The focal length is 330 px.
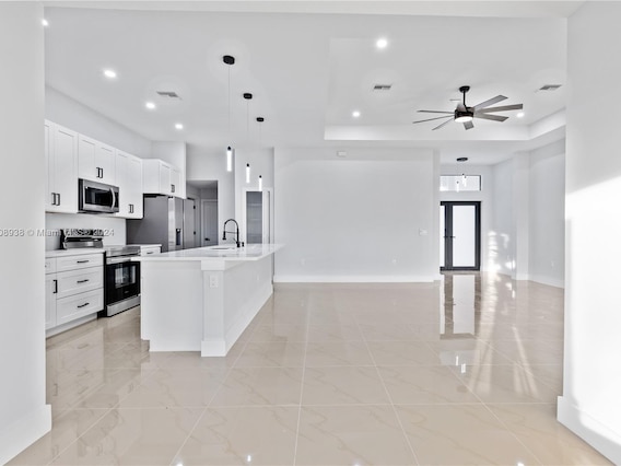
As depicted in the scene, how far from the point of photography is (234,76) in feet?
12.8

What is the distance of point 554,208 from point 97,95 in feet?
27.1

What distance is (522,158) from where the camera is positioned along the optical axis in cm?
744

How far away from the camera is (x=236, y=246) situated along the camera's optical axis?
471 cm

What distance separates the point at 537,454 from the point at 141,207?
19.8 feet

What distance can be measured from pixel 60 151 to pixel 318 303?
387cm

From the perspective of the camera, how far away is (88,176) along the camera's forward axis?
456 cm

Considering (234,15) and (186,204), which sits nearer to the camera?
(234,15)

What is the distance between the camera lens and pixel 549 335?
3510 mm

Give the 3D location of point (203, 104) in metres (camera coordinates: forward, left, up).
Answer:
(4.82, 1.51, 1.83)

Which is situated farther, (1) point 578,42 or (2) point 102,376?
(2) point 102,376

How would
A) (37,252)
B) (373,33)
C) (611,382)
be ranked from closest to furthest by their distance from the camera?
(611,382), (37,252), (373,33)

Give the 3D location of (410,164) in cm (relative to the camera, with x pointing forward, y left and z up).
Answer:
(714, -218, 148)

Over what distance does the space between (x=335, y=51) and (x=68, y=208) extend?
3726 mm

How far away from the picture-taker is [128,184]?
548 centimetres

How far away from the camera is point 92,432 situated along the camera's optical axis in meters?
1.94

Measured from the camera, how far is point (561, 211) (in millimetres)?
6463

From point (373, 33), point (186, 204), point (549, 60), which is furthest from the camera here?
point (186, 204)

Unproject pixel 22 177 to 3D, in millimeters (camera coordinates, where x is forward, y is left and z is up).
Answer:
(1810, 1506, 290)

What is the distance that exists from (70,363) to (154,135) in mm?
4579

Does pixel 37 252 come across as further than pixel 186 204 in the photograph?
No

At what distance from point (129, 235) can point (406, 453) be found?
569 centimetres

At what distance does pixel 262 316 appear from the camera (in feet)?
14.4
